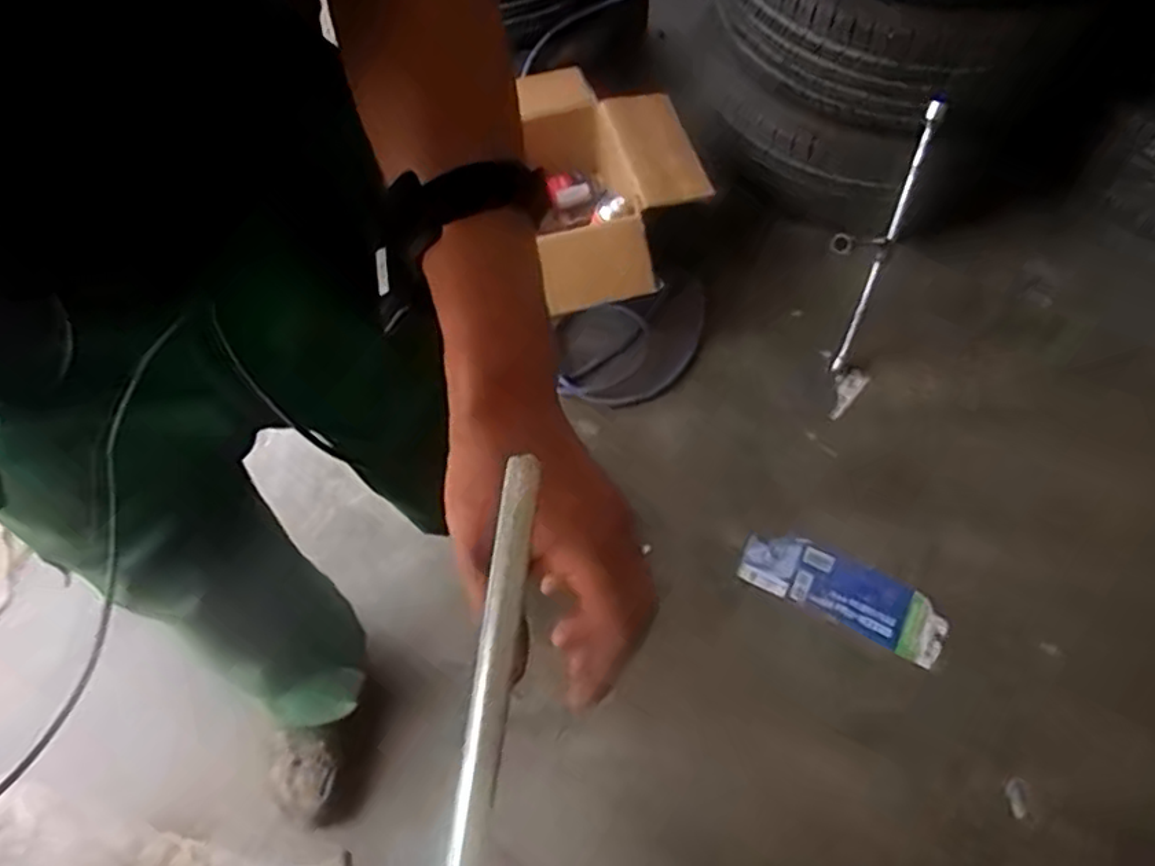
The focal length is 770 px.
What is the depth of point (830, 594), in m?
1.111
